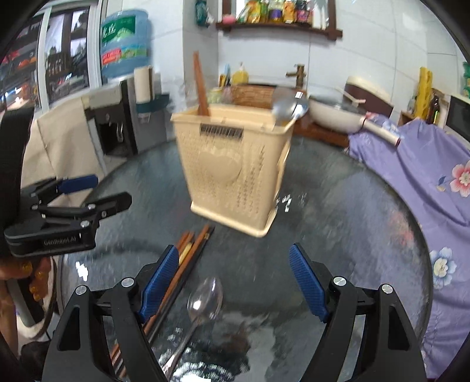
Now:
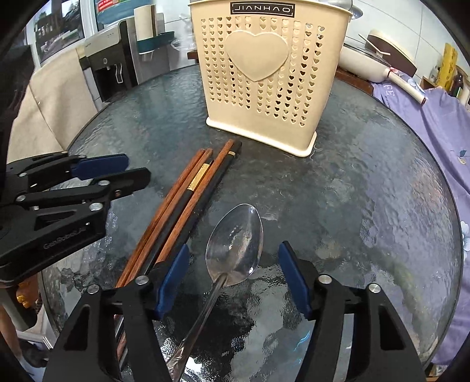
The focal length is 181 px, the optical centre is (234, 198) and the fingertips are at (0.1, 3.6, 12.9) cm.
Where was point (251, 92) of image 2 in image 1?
[220, 189]
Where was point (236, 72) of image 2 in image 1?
[208, 174]
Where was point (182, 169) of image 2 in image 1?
[173, 239]
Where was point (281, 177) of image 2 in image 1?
[245, 253]
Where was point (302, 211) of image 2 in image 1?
[263, 277]
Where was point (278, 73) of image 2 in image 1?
[236, 178]
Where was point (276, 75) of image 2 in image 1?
[235, 179]
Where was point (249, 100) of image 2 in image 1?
[218, 194]
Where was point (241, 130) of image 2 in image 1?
[215, 215]
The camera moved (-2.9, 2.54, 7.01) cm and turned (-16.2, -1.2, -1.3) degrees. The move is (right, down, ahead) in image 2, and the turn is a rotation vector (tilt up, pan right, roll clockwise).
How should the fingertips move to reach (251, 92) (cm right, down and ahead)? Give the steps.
Match in image 1: (220, 189)
Lens distortion: too large to triangulate
Depth by eye ≈ 14.9 cm
Right of the camera ≈ 1.6 cm
Down from the camera ≈ -9.9 cm
From the fingertips = (right, down, depth) - fingertips = (1.6, -9.9, 14.9) - (0.1, 3.6, 12.9) = (1.5, -13.5, 2.0) cm
Between the fingers? no
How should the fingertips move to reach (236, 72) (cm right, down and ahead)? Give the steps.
Match in image 1: (208, 174)
Lens distortion: too large to triangulate
Depth by eye ≈ 13.7 cm
Right of the camera ≈ 0.1 cm
Down from the camera ≈ -11.6 cm
From the fingertips = (right, down, depth) - fingertips = (0.1, -11.6, 13.7) - (0.1, 3.6, 12.9) = (0.0, -15.2, 0.8) cm
Between the fingers? no
